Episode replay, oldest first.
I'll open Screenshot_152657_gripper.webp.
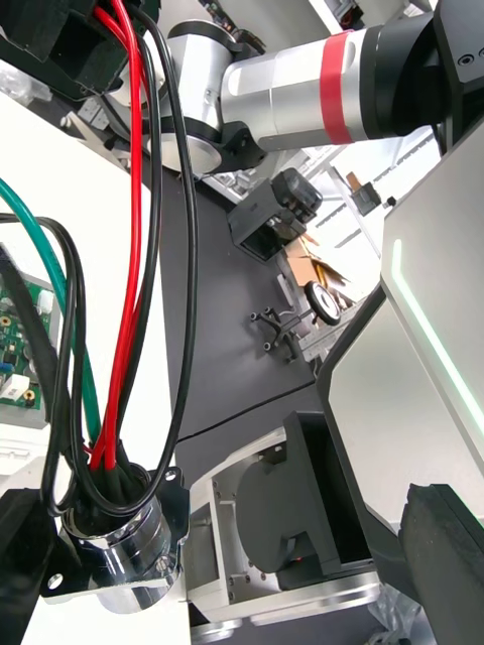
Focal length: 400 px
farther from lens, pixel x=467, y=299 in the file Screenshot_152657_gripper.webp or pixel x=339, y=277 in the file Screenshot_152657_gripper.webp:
pixel x=339, y=277 in the file Screenshot_152657_gripper.webp
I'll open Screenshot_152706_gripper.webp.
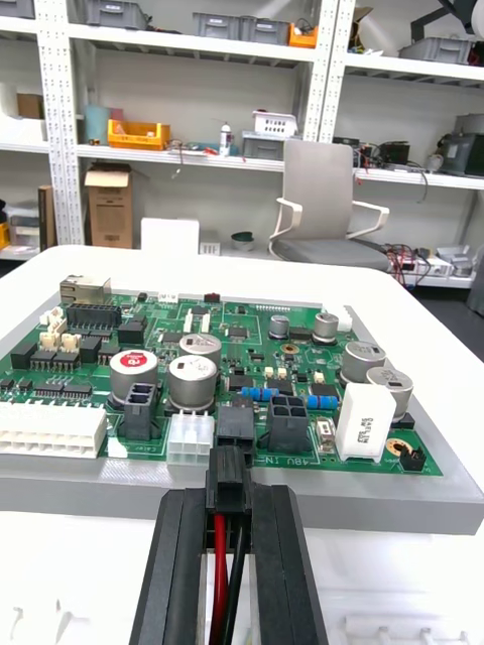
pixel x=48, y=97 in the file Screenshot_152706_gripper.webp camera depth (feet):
7
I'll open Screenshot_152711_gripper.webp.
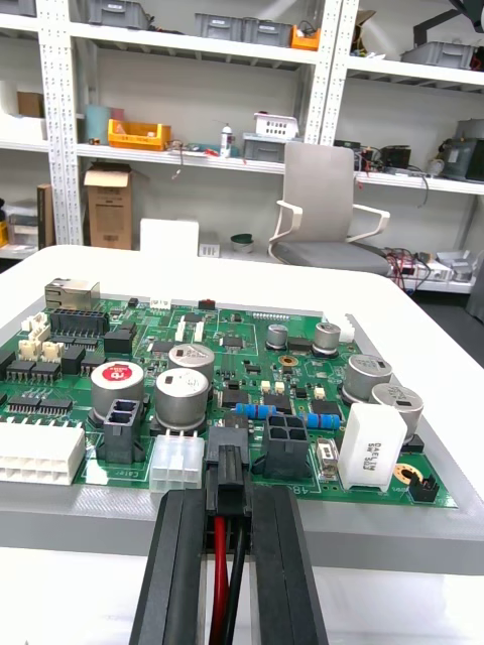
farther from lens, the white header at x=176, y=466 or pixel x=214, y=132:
pixel x=214, y=132
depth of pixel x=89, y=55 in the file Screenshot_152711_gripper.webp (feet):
8
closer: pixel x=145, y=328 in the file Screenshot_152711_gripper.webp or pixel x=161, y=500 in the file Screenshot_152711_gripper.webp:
pixel x=161, y=500 in the file Screenshot_152711_gripper.webp
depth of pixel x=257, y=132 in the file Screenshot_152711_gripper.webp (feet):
7
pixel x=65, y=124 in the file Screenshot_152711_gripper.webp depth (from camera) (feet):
7
